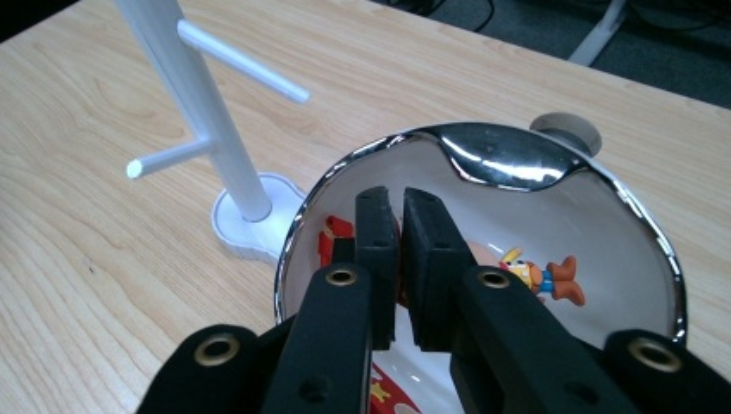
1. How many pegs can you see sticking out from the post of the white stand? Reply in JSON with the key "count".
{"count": 2}
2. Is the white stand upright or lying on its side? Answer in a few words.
Standing upright
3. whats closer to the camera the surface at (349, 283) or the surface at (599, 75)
the surface at (349, 283)
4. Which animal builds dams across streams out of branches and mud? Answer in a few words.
The beaver
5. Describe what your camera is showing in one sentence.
Your black gripper is over a shiny-rimmed bowl holding small colourful toys, with a white pegged stand beside it on a light wooden table.
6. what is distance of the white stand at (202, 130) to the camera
about 17.2 centimeters
